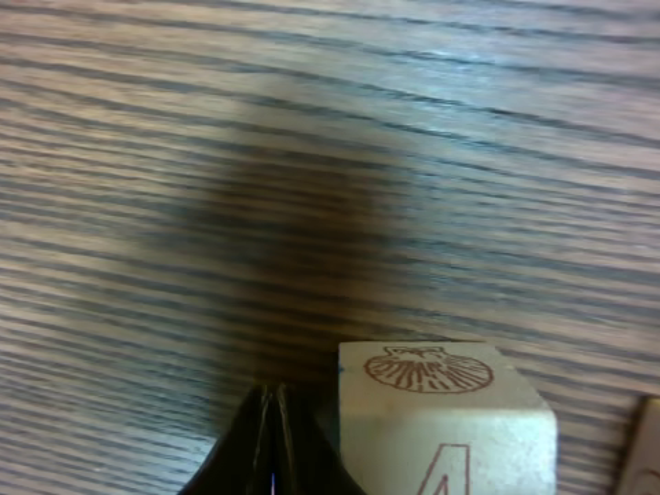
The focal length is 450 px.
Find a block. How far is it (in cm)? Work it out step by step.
Location: (447, 421)
Opposite edges: (340, 418), (554, 418)
Size in the image = 554 - 340 = 214 px
Actual size ≈ 3.2 cm
Depth = focal length × actual size / size in the image = 450 × 3.2 / 214 = 6.7 cm
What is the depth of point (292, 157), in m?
0.091
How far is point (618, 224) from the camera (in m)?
0.084
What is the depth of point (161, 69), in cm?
9.2
